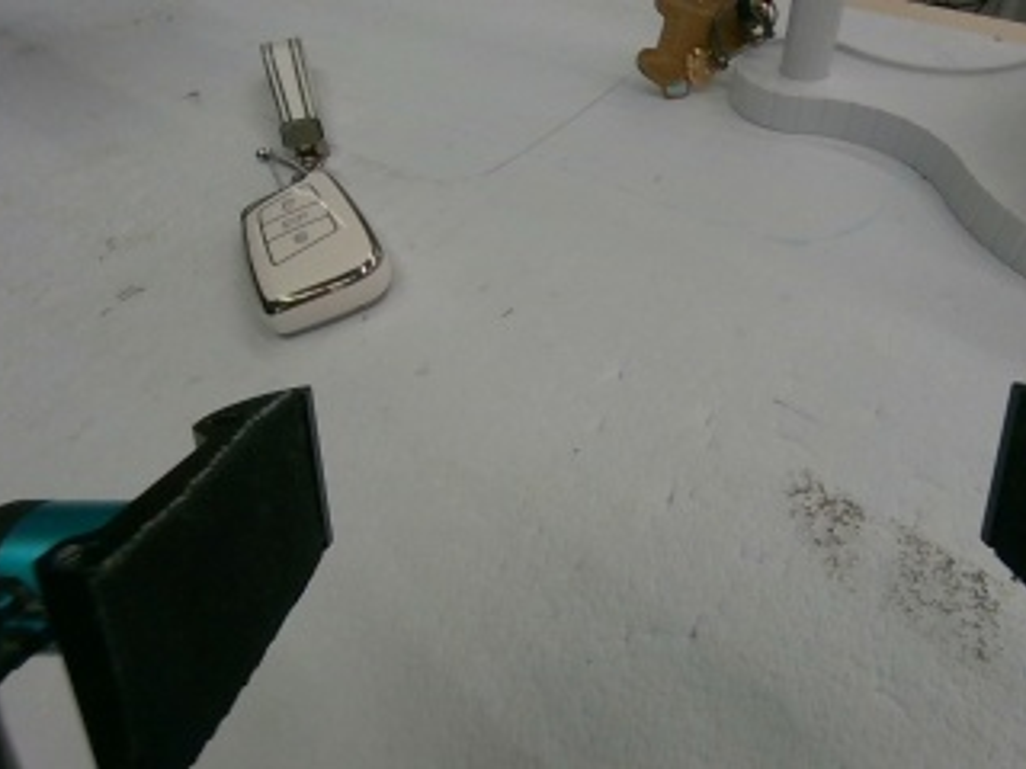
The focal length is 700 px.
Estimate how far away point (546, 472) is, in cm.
17.6
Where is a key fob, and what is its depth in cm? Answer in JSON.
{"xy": [319, 264], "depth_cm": 20.9}
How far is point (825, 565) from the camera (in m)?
0.157
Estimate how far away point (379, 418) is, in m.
0.189
